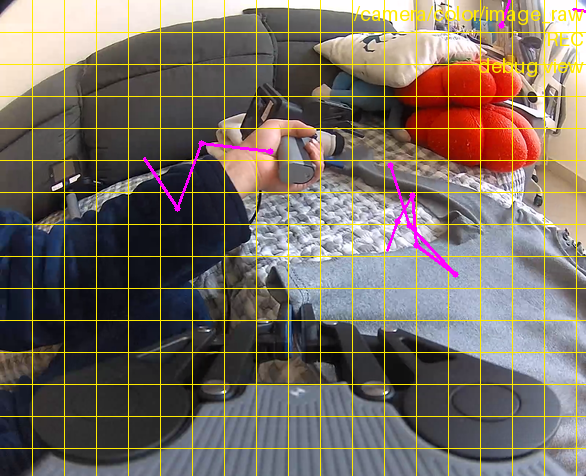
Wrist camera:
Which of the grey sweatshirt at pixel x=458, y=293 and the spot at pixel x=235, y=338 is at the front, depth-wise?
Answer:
the spot at pixel x=235, y=338
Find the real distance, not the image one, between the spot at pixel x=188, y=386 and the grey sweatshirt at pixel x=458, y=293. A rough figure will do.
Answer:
223 millimeters
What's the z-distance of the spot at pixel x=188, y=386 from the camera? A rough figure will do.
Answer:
62 millimeters
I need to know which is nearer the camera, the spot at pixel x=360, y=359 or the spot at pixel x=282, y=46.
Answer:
the spot at pixel x=360, y=359
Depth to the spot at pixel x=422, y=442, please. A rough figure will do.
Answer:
36 millimeters
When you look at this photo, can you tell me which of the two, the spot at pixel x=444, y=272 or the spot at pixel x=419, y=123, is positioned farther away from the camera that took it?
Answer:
the spot at pixel x=419, y=123
